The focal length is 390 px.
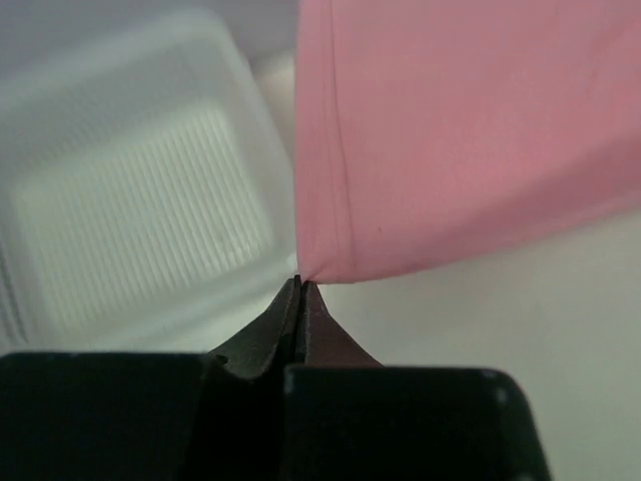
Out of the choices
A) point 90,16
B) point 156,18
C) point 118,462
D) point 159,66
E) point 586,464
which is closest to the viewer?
point 118,462

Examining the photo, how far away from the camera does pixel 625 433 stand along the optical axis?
419 mm

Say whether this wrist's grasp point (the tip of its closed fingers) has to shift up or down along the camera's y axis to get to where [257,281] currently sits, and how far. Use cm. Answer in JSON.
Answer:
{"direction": "down", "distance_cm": 2.7}

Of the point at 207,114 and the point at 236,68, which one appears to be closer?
the point at 236,68

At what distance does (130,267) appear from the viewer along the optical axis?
1.527 ft

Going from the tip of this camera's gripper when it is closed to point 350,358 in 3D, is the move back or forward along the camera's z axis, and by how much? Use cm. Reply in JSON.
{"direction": "back", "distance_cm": 6.8}

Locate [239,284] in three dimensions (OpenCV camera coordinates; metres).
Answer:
(-0.092, 0.048, 0.458)

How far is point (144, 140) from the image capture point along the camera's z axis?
1.568 feet

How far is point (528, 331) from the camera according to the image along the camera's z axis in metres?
0.438

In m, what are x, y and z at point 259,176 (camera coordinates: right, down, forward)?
(-0.072, -0.081, 0.480)

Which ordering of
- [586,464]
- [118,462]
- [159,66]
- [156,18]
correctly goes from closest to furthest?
1. [118,462]
2. [156,18]
3. [159,66]
4. [586,464]

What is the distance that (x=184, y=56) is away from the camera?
388mm

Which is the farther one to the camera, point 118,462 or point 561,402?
point 561,402

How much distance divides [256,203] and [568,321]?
383 millimetres

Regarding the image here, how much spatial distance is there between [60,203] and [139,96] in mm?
180

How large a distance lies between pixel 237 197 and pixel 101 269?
18.3 cm

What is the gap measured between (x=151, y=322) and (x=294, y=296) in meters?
0.387

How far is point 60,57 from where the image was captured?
0.336 m

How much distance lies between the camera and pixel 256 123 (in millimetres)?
490

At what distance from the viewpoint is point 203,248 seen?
467 millimetres

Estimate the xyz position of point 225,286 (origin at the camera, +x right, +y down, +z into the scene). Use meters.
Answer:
(-0.109, 0.050, 0.459)

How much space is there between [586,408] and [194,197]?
0.506 meters

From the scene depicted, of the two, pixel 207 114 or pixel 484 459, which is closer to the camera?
pixel 484 459

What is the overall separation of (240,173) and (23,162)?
0.781ft

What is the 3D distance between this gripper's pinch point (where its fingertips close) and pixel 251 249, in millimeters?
324

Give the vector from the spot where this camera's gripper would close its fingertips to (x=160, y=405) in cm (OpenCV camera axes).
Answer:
(-0.7, -0.5, -11.8)

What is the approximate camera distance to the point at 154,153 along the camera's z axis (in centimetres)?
48.6
